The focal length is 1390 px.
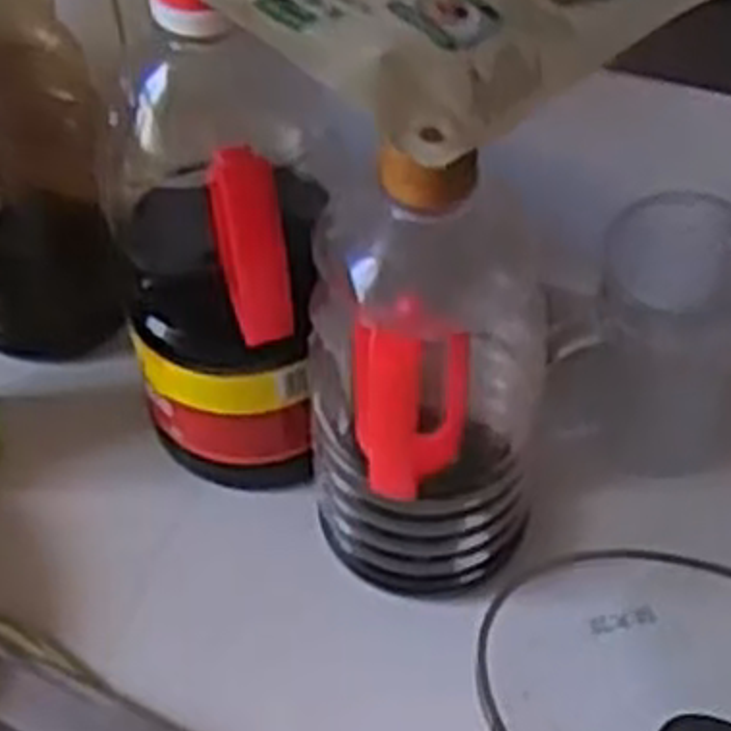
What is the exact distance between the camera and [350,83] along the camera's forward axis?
336 millimetres

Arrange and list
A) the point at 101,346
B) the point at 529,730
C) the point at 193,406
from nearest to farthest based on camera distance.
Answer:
the point at 529,730
the point at 193,406
the point at 101,346

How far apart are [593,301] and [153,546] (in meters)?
0.237

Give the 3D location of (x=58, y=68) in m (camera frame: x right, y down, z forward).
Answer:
(-0.140, -0.136, 0.660)

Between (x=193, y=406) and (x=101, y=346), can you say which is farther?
(x=101, y=346)

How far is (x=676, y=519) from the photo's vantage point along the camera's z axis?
0.671 meters

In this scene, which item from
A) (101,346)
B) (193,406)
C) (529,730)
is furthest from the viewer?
(101,346)

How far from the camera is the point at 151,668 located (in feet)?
2.058

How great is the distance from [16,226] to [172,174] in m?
0.144

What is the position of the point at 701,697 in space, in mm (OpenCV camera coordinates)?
(148, 146, 594)

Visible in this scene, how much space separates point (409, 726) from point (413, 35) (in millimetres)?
364

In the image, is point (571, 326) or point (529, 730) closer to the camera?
point (529, 730)

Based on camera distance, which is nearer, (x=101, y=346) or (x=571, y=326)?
(x=571, y=326)

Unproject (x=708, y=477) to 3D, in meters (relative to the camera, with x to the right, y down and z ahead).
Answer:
(0.172, 0.056, 0.684)

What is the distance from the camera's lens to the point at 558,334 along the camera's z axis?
2.099ft

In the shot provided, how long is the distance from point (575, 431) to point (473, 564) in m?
0.102

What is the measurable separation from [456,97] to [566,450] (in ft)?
1.185

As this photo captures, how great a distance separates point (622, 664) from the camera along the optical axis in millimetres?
587

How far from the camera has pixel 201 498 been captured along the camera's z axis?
673mm

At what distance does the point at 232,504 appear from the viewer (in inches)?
26.49

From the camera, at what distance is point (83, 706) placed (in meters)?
0.616

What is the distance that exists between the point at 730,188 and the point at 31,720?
39.9 cm

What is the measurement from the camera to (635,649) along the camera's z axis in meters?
0.599
